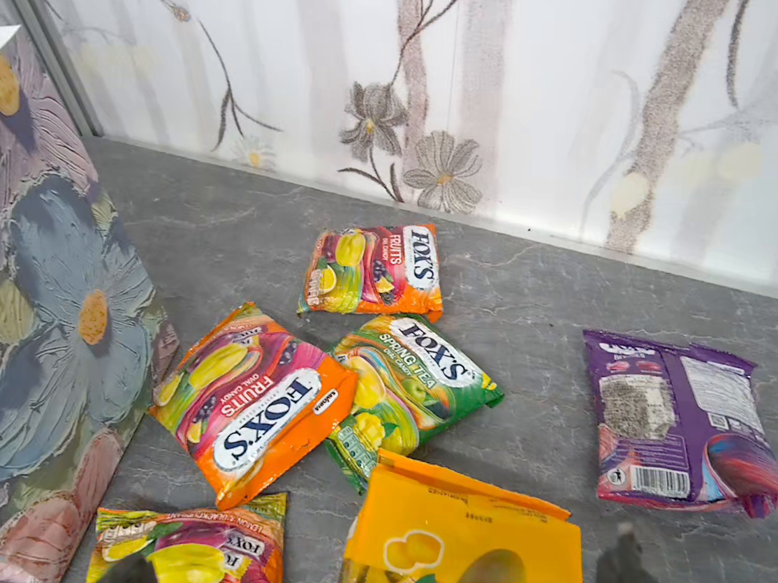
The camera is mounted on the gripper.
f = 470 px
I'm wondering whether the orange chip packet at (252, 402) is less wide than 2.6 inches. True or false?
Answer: false
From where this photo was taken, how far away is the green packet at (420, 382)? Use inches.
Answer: roughly 15.4 inches
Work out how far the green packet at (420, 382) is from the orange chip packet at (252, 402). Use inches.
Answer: roughly 5.3 inches
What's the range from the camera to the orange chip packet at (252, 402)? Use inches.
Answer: roughly 14.5 inches
